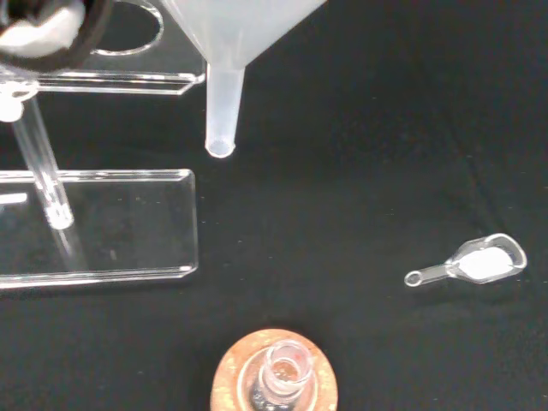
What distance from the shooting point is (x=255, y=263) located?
0.410m

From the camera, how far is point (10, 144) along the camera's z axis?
0.437 meters

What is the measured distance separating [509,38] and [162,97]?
424 millimetres

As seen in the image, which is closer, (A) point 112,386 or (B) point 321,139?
(A) point 112,386

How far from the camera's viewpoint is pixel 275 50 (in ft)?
1.826

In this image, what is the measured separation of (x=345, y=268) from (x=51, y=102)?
296 millimetres

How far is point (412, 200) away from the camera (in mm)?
470

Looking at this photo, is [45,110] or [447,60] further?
[447,60]

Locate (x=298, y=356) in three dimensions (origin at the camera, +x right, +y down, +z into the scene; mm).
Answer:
(12, 81, 284)

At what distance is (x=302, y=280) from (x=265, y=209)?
0.071 metres

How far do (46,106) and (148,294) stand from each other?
0.205 m

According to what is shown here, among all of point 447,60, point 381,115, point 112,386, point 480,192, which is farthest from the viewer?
point 447,60

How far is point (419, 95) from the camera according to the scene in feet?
1.810

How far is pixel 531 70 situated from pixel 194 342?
1.612 ft

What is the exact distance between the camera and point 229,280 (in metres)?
0.398

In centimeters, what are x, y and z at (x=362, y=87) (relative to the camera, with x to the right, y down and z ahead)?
(8.9, -12.4, 54.5)

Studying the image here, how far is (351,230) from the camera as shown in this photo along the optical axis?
0.441 metres

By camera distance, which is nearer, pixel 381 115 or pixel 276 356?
pixel 276 356

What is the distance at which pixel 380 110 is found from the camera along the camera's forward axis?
530 millimetres

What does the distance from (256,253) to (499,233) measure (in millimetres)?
219

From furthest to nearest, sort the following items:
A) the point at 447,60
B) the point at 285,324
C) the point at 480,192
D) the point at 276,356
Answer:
1. the point at 447,60
2. the point at 480,192
3. the point at 285,324
4. the point at 276,356

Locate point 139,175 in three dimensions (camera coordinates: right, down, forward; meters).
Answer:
(-0.115, -0.025, 0.438)

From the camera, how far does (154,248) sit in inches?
15.82
